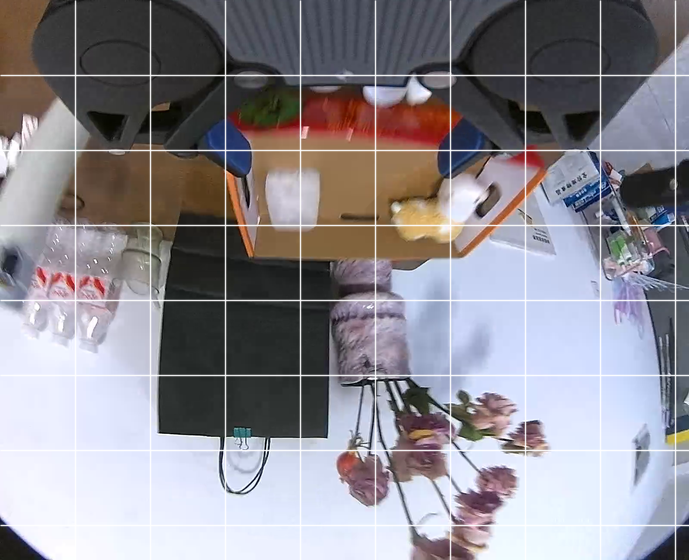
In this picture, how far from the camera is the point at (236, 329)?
About 41.5 cm.

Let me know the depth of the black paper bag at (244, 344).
About 41.2 cm.

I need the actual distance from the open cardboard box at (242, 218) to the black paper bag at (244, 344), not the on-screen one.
About 17.8 cm.

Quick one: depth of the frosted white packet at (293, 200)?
About 36.5 cm.

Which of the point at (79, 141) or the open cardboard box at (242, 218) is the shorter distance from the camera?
The point at (79, 141).

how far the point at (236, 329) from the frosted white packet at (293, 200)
About 19.5 cm.

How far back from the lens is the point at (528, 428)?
About 41.8 cm.

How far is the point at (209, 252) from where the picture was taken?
About 43.6 cm.

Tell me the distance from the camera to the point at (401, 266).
About 65.9 cm.

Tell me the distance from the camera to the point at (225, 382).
About 37.9 cm.

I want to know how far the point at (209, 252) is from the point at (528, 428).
About 59.3 cm.

